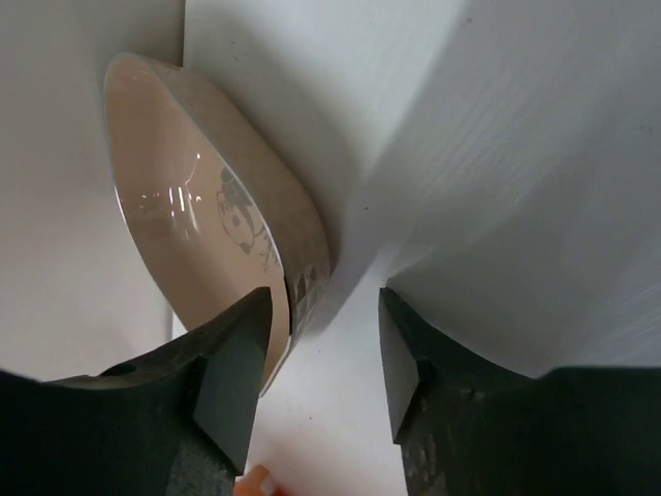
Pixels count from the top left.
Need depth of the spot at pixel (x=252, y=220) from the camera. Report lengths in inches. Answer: 7.3 in
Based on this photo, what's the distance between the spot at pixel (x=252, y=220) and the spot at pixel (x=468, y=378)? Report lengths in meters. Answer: 0.137 m
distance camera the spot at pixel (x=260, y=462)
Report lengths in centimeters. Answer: 35.9 cm
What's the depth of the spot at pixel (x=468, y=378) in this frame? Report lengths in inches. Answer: 2.7 in
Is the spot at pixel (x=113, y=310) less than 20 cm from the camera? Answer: Nope
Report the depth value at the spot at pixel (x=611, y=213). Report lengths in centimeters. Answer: 8.2 cm
